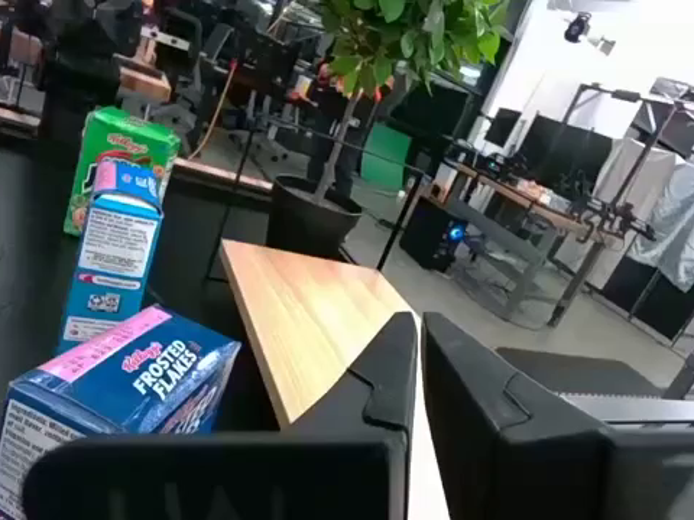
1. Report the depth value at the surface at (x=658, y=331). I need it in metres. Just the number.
3.93
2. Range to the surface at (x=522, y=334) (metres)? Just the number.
2.98
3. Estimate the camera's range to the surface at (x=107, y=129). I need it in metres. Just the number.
0.45
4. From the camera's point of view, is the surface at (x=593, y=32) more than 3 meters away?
yes
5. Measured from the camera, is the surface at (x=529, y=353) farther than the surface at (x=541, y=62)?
no
